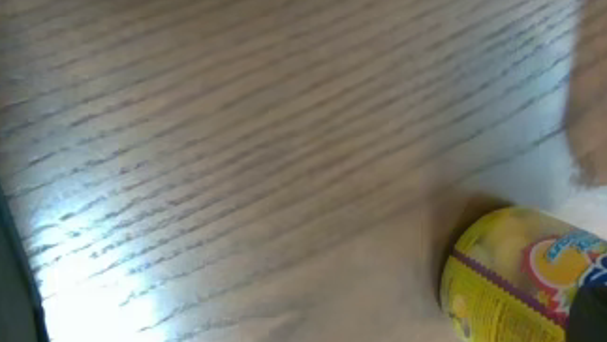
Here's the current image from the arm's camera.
Depth to point x=21, y=91, please. Answer: 14.5cm.
Is point x=465, y=294 nearer to the camera than point x=164, y=59, or the other way round? Answer: Point x=164, y=59.
Tell me the distance from the viewpoint to point x=36, y=271. Answer: 16.1cm.
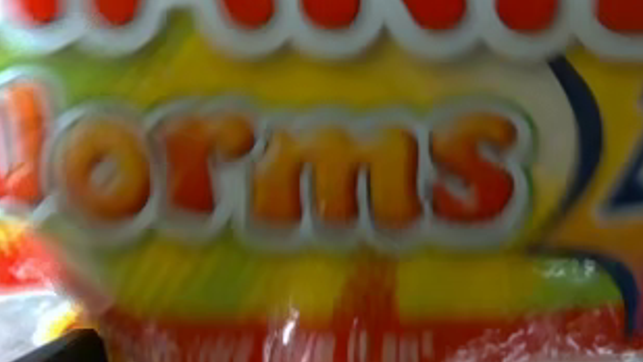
Depth to point x=592, y=321, please. Answer: 7.8cm.
Tell me the distance from the viewpoint to point x=485, y=246. Answer: 7.5cm.
